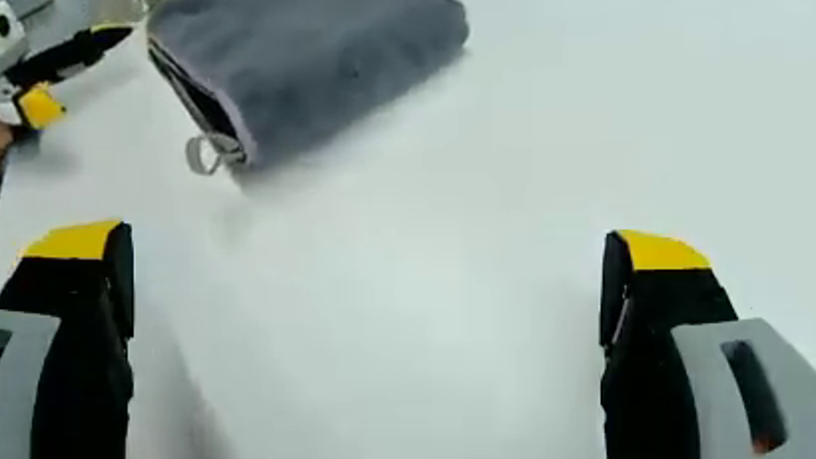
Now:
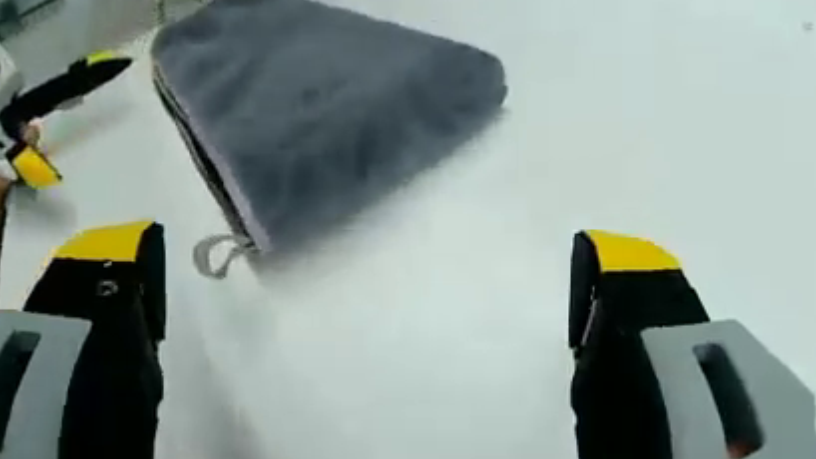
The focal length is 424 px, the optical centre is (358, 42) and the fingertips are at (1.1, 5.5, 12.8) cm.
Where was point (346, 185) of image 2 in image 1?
[327, 107]
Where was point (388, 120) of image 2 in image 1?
[364, 54]
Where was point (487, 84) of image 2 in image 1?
[451, 25]
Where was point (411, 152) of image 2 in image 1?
[385, 81]
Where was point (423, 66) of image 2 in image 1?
[396, 11]
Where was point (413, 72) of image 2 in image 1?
[387, 16]
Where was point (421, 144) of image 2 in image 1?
[394, 75]
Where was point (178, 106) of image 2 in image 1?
[172, 62]
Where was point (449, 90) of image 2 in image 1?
[418, 29]
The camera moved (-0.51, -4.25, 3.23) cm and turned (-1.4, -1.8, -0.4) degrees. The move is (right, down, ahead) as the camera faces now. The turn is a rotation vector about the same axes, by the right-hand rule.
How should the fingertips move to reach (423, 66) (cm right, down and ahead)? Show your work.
Same point in image 1: (396, 11)
Lens distortion: small
With the camera's turn undone = (396, 11) rotated by (1.4, 1.8, 0.4) degrees = (410, 1)
Shift in y = 1 - 66 = -65 px
Pixels from centre = 1 - 42 = -41 px
Depth = (focal length * move down - pixels from centre * move ahead) / shift = (424 * (-4.25) - (-41) * 3.23) / (-65) = (-1802 - (-132.43)) / (-65) = -1669.57 / (-65) = 25.7 cm
Right of the camera = (x - centre x) * depth / focal length = (423 - 358) * 25.7 / 424 = 3.9 cm
Down from the camera = (y - centre y) * depth / focal length = (66 - 42) * 25.7 / 424 = 1.5 cm
Offset = (right, down, depth) - fingertips = (3.9, 1.5, 25.7) - (1.1, 5.5, 12.8) = (2.8, -4.0, 12.9) cm
Would the fingertips close on that exact spot? no
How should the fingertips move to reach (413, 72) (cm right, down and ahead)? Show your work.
Same point in image 1: (387, 16)
Lens distortion: small
With the camera's turn undone = (387, 16) rotated by (1.4, 1.8, 0.4) degrees = (401, 6)
Shift in y = 6 - 72 = -66 px
Pixels from centre = 6 - 42 = -36 px
Depth = (focal length * move down - pixels from centre * move ahead) / shift = (424 * (-4.25) - (-36) * 3.23) / (-66) = (-1802 - (-116.28)) / (-66) = -1685.72 / (-66) = 25.5 cm
Right of the camera = (x - centre x) * depth / focal length = (413 - 358) * 25.5 / 424 = 3.3 cm
Down from the camera = (y - centre y) * depth / focal length = (72 - 42) * 25.5 / 424 = 1.8 cm
Offset = (right, down, depth) - fingertips = (3.3, 1.8, 25.5) - (1.1, 5.5, 12.8) = (2.2, -3.7, 12.7) cm
Would the fingertips close on that exact spot? no
